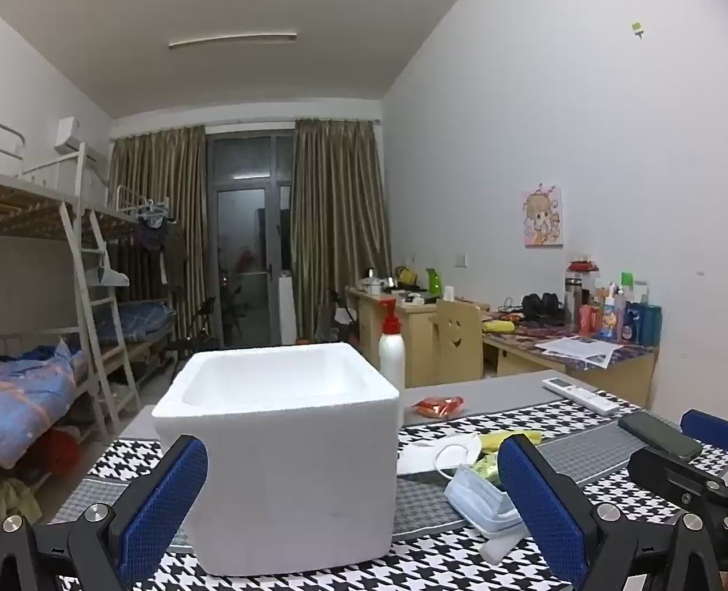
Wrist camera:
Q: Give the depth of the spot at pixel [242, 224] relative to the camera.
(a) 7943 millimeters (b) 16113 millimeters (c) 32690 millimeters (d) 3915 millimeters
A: (d) 3915 millimeters
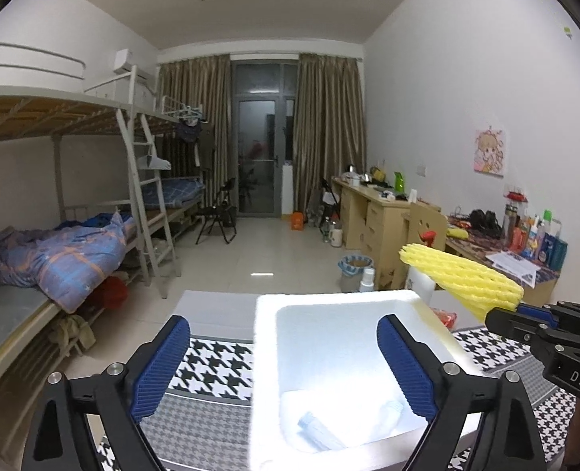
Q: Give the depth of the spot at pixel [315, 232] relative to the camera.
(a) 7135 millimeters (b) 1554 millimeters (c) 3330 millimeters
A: (c) 3330 millimeters
